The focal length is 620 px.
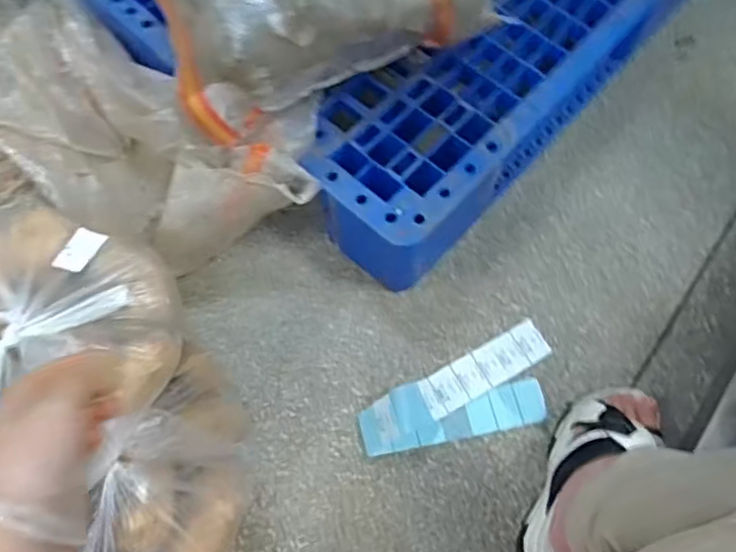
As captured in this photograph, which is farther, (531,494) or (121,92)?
(121,92)

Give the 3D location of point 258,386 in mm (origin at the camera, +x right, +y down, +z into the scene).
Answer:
(-135, 136, 767)

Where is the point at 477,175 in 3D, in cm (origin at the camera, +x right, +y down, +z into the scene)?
(12.6, -11.6, 71.9)

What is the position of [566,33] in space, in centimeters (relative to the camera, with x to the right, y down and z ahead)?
(25.8, -31.4, 81.1)

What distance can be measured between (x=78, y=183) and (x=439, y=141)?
0.484 meters

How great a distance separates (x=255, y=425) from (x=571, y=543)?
370 millimetres

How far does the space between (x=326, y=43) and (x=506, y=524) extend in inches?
21.83

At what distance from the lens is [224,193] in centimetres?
70.8

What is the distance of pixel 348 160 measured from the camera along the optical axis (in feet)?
2.386

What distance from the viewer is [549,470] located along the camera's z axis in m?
0.704

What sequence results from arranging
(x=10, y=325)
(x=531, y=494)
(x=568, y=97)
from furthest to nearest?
(x=568, y=97) > (x=531, y=494) > (x=10, y=325)

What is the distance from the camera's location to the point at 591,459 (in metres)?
0.661

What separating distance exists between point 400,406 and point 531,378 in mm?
170

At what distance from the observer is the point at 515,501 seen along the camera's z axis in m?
0.717

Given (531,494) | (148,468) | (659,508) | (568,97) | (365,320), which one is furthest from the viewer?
(568,97)

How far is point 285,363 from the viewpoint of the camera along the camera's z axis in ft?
2.567

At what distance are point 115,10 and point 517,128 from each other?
53.5 centimetres

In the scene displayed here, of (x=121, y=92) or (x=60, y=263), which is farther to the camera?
(x=121, y=92)

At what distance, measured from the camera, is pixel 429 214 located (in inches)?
27.29

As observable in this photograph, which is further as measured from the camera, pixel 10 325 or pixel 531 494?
pixel 531 494

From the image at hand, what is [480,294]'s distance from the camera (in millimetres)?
813

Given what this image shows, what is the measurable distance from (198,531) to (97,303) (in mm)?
249

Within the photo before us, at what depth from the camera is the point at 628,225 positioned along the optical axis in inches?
33.81
